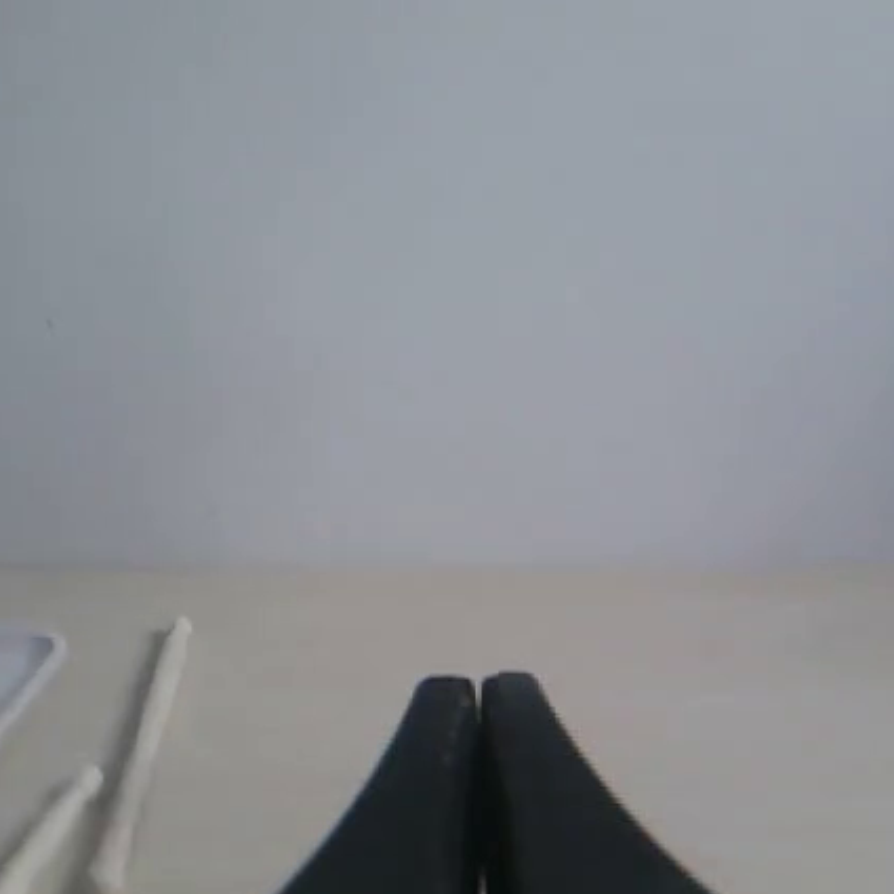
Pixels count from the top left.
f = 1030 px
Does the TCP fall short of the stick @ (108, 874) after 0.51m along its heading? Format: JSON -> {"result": false}
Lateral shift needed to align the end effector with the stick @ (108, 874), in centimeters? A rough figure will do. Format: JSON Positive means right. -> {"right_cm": -14}
